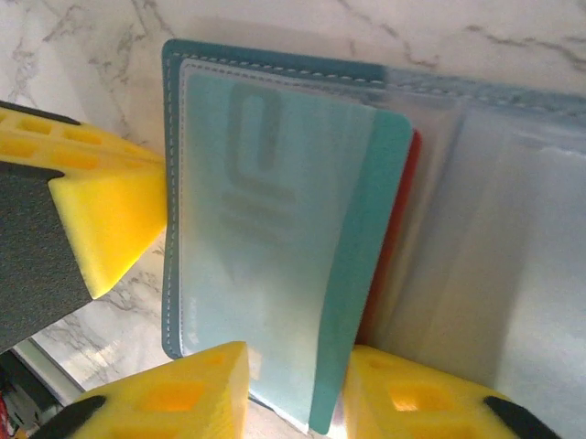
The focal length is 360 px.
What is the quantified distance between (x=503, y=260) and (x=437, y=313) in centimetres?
1.9

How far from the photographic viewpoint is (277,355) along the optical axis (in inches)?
3.76

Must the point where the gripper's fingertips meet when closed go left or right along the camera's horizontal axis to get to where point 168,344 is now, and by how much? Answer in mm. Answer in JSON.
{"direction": "left", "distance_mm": 43}

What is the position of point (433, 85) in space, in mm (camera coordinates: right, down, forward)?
(26, -26, 67)

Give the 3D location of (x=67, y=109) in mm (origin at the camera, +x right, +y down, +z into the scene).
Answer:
(-88, -44, 140)

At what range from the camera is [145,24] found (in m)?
0.10

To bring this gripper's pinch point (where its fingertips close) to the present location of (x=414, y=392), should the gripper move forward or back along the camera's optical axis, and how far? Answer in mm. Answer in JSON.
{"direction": "back", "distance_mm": 22}

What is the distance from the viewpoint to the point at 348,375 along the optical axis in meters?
0.09

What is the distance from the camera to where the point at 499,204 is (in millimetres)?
69

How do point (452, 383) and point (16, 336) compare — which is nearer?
point (452, 383)

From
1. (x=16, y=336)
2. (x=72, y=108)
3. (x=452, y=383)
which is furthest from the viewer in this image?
(x=72, y=108)

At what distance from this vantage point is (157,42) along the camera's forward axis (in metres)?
0.10

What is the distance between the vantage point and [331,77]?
73mm

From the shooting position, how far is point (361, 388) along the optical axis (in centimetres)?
7.1

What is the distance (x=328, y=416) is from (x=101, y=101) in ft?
0.41

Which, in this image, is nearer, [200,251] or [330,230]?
[330,230]

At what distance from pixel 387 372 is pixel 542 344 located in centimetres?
3.2

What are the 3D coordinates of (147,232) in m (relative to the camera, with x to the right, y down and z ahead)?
(-0.042, 0.003, 0.104)

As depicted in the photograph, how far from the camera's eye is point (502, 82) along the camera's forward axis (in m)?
0.06

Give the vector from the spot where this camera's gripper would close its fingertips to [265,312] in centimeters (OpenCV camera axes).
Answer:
(-0.8, -1.3, 0.0)

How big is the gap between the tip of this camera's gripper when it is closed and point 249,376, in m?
0.01

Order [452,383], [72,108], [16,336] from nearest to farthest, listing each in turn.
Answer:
1. [452,383]
2. [16,336]
3. [72,108]

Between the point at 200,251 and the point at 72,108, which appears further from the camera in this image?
the point at 72,108

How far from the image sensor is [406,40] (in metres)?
0.07

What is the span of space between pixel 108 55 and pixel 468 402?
137mm

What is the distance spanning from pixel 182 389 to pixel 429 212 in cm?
6.2

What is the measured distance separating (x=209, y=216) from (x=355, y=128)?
0.05 meters
